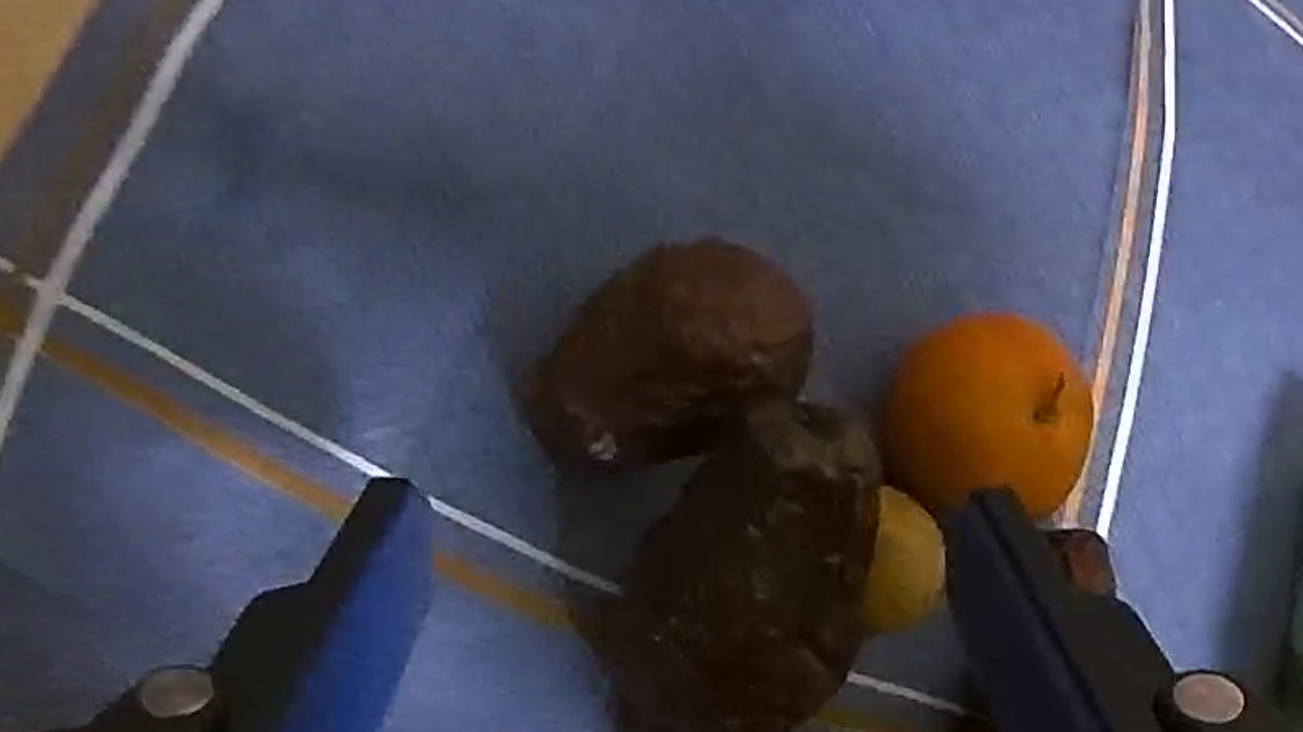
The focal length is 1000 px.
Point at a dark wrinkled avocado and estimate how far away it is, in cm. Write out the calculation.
Position in the image: (697, 331)
Endpoints: (538, 436), (791, 280)
Apparent span = sqrt((791 - 538)^2 + (436 - 280)^2) = 297 px
Actual span: about 4.5 cm
Distance from the camera = focal length * actual span / apparent span = 1000 * 4.5 / 297 = 15.2 cm
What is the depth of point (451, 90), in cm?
17.0
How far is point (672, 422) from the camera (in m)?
0.142
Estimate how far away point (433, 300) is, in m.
0.157
